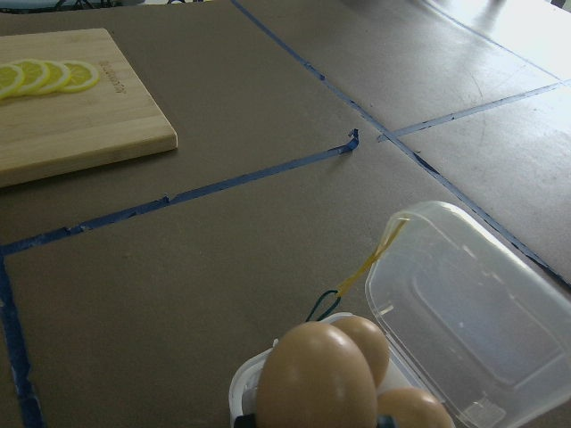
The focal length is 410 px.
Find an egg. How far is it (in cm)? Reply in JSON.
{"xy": [316, 383], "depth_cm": 14.1}
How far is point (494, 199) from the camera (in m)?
0.433
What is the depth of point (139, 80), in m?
0.454
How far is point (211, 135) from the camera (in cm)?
43.1
